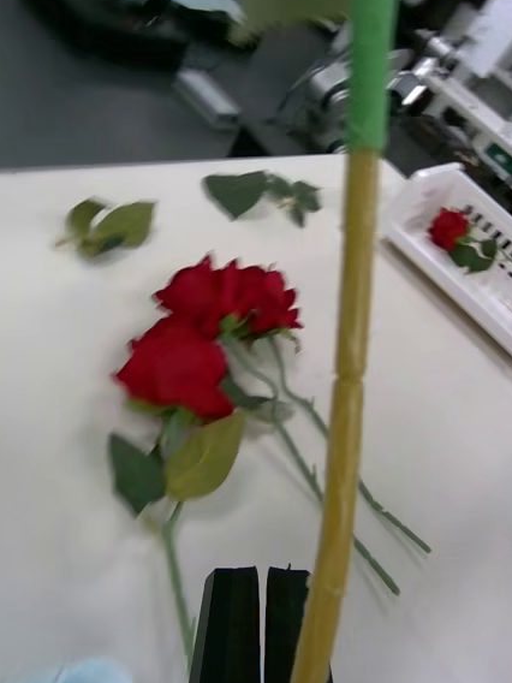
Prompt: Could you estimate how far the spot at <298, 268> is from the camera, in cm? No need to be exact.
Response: The depth is 61 cm.

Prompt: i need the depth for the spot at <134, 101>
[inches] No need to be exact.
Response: That's 92 in.

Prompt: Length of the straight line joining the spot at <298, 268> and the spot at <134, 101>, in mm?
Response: Just about 2139 mm.

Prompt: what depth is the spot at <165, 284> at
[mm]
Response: The spot at <165, 284> sits about 468 mm away.

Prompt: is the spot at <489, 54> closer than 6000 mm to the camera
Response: yes

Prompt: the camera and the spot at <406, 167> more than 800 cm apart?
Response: no

